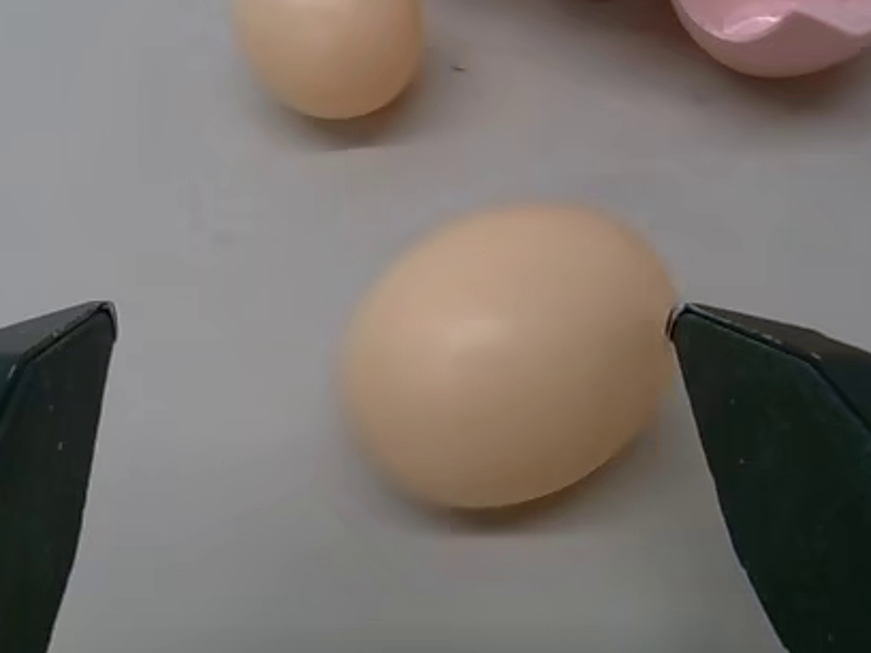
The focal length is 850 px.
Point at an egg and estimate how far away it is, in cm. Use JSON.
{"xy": [511, 359], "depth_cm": 10.0}
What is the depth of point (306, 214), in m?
0.162
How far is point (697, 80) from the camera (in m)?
0.163
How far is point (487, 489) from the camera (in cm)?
10.8
